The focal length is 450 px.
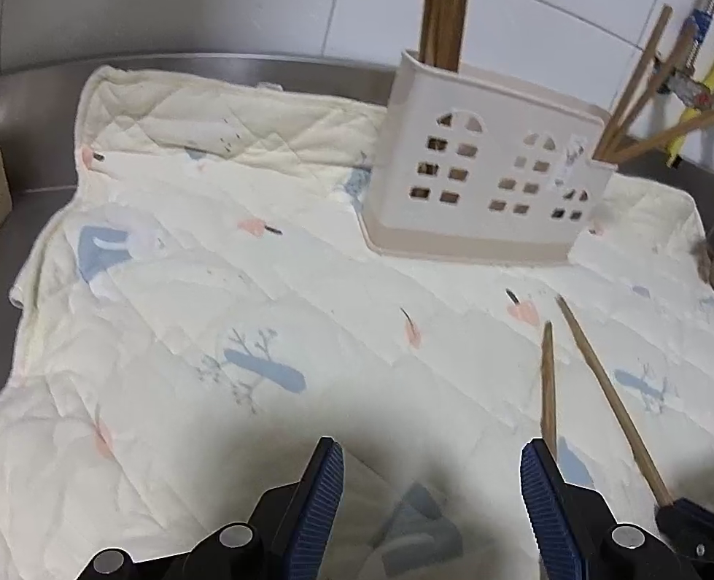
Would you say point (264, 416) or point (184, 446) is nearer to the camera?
point (184, 446)

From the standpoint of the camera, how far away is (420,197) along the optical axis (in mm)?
314

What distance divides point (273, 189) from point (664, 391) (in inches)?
13.83

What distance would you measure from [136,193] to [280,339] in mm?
189

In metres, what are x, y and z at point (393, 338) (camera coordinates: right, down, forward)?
(0.022, 0.029, 0.269)

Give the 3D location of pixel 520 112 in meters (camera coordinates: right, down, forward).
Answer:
(0.105, -0.122, 0.271)

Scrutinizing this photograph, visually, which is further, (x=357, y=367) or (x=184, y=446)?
(x=357, y=367)

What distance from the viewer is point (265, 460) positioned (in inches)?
7.52

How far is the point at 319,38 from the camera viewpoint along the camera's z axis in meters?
0.362

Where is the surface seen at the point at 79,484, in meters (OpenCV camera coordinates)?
(-0.127, 0.079, 0.157)

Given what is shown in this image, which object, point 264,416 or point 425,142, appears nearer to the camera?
point 264,416

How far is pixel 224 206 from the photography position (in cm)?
34.3

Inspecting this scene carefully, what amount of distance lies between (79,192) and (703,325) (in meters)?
0.598

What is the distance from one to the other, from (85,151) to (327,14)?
24.0 centimetres

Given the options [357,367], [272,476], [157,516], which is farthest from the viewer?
[357,367]

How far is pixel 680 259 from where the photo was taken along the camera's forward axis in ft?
1.547

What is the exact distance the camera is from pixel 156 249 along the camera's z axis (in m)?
0.288

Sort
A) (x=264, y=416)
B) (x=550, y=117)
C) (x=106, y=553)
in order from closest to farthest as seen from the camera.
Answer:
(x=106, y=553) < (x=264, y=416) < (x=550, y=117)

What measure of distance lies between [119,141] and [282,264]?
19.4 centimetres

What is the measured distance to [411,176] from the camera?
0.303 meters

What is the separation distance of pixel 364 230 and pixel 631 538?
0.311 metres

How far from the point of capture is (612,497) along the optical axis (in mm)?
196

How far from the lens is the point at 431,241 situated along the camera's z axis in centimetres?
33.7
